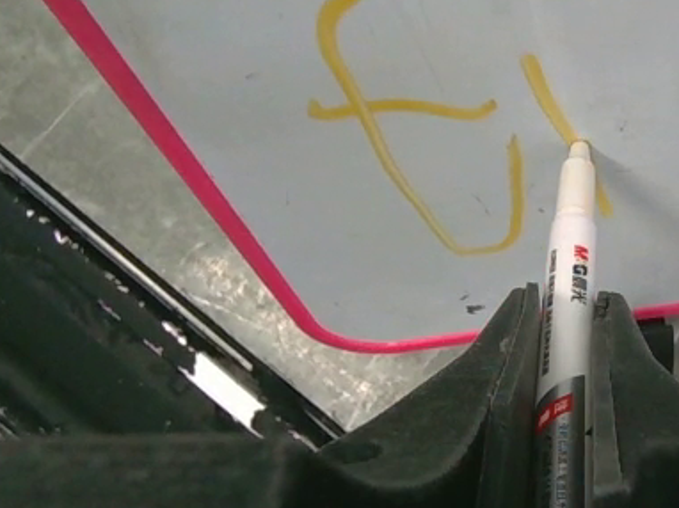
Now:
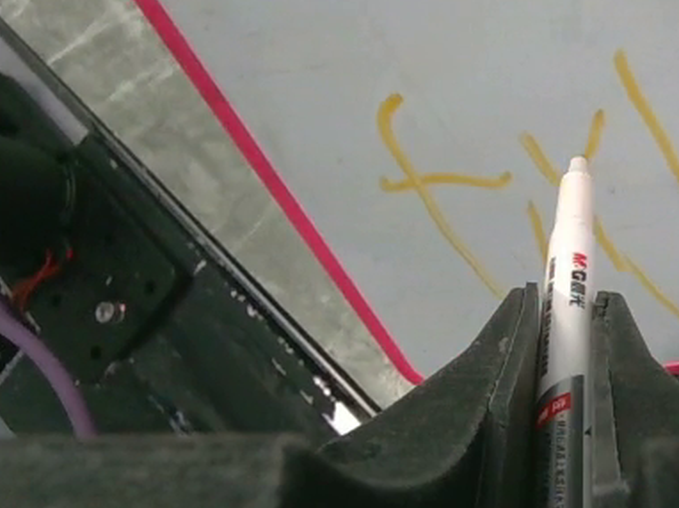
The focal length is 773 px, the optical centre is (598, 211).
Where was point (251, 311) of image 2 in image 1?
[60, 238]
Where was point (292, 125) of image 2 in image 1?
[175, 22]
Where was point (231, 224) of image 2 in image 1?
[14, 118]
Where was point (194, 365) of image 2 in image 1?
out of view
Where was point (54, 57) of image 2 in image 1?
out of view
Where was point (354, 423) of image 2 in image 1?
[222, 378]
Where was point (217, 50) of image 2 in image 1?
out of view
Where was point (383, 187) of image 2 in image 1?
[309, 113]
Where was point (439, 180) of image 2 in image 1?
[394, 107]
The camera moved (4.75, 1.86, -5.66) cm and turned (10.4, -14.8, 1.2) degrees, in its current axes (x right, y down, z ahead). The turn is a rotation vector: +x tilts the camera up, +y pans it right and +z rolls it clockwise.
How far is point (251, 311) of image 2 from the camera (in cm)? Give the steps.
In image 1: (60, 238)
Lens distortion: too large to triangulate
Depth by eye ~ 36.3 cm
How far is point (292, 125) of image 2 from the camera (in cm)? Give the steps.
In image 1: (175, 22)
Lens distortion: small
With the camera's turn undone = (175, 22) rotated by (-10.4, 14.8, -1.2) degrees = (412, 183)
Shift in x = 412 - 292 = 120 px
Pixels from centre = 412 - 598 = -186 px
Depth = (focal length * move right - pixels from centre * move ahead) / shift = (773 * 4.75 - (-186) * (-5.66)) / 120 = (3671.75 - 1052.76) / 120 = 2618.99 / 120 = 21.8 cm
